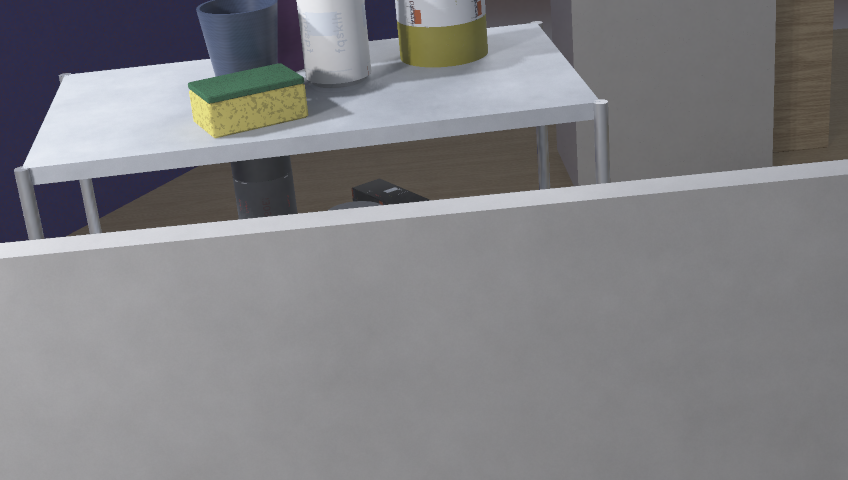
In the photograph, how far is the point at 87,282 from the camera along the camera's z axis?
66.4 centimetres

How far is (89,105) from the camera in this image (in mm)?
1279

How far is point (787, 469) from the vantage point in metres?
0.733

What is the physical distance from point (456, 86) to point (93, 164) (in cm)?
33.6

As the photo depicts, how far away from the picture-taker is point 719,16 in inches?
162.65

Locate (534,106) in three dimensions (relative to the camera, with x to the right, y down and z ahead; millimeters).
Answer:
(96, -116, 1166)

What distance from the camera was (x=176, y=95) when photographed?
1.286m

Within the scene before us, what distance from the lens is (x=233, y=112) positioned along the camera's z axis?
1155 mm

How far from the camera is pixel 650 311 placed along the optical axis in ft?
2.262

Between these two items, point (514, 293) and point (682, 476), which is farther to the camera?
point (682, 476)

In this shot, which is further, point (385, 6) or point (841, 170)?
point (385, 6)

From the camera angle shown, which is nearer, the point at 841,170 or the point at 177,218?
the point at 841,170

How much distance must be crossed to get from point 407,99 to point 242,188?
0.835 feet

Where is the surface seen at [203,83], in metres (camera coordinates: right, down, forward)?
(-0.194, -0.138, 1.181)

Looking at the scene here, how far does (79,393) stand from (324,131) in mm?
502

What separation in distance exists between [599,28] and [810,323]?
351.1cm

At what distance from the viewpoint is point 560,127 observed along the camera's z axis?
461.4cm
